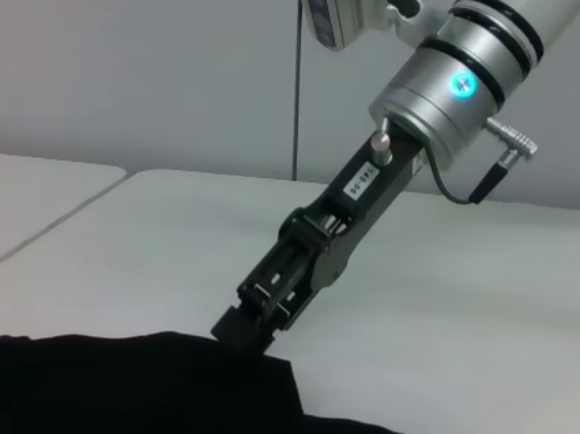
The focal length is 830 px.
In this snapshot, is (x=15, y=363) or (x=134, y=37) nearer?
(x=15, y=363)

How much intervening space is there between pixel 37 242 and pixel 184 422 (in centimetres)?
29.7

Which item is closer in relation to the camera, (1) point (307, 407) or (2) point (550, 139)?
(1) point (307, 407)

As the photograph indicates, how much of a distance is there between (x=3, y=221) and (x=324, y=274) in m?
0.354

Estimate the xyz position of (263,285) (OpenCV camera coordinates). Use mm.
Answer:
(-14, 35, 424)

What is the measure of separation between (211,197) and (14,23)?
283 mm

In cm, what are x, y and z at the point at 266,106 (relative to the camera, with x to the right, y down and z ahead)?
(-2.4, -11.0, 82.0)

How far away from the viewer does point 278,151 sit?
2.739 ft

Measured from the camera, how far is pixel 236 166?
84.8 cm

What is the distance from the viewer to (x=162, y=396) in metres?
0.421

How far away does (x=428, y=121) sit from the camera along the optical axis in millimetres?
429

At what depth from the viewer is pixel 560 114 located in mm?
773

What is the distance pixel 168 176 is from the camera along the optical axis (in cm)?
82.5

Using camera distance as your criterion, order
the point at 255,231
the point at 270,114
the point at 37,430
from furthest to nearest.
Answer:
1. the point at 270,114
2. the point at 255,231
3. the point at 37,430

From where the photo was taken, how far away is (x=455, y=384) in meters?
0.469

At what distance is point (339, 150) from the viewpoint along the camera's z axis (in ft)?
2.701

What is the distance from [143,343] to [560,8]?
29.2 centimetres

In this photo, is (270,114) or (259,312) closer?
(259,312)

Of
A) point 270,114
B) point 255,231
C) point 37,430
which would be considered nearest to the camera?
point 37,430

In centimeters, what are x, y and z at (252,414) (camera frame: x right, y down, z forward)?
(-1.8, 9.6, 40.8)

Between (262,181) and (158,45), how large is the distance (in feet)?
0.559

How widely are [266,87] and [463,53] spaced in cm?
39.4

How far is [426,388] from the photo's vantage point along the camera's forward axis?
1.527 feet
